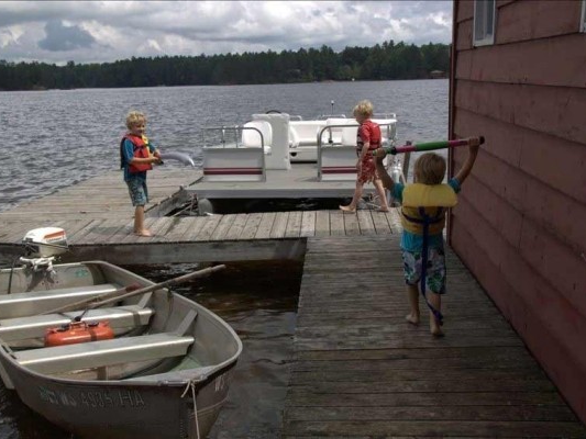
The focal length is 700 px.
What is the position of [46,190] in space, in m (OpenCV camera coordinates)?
(-7.12, -0.84, 20.11)

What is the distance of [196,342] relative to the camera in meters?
5.51

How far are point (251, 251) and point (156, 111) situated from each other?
57638 mm

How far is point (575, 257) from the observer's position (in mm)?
3593

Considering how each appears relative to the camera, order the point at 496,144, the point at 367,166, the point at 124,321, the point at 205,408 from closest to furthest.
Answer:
the point at 205,408 < the point at 496,144 < the point at 124,321 < the point at 367,166

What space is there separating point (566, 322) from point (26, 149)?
102 ft

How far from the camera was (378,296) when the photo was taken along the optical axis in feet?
19.3

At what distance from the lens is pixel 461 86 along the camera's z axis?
21.8 feet

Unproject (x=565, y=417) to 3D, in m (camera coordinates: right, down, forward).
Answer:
(1.42, 1.03, 3.67)

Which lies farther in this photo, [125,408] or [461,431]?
[125,408]

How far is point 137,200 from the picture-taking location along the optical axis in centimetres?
845

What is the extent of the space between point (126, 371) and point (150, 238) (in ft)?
10.9

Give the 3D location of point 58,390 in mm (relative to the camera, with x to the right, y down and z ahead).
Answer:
(-1590, 1161, 4726)

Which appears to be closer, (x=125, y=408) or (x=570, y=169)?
(x=570, y=169)

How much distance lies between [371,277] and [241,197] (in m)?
4.72

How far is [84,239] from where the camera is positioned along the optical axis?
28.8ft

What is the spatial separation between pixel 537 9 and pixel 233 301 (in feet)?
18.7

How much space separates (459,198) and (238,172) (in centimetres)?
522

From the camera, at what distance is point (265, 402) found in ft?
20.3

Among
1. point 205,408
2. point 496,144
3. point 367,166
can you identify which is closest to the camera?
point 205,408

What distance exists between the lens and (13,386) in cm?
569

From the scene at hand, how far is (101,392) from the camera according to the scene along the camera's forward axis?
4478 millimetres

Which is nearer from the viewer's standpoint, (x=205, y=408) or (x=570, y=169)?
(x=570, y=169)
